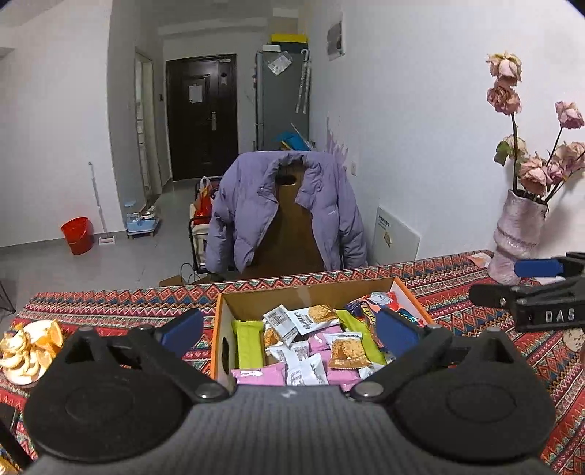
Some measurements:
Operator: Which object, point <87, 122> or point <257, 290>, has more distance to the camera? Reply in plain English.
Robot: Point <87, 122> is farther.
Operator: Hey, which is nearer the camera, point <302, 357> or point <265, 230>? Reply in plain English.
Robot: point <302, 357>
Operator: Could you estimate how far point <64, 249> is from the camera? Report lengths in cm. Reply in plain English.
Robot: It's roughly 218 cm from the lens.
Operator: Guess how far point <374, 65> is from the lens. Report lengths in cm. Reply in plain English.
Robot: 130 cm, roughly.
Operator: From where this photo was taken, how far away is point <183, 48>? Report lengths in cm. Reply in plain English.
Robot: Depth: 330 cm.
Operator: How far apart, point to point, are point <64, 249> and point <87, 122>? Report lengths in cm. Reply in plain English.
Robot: approx 135 cm
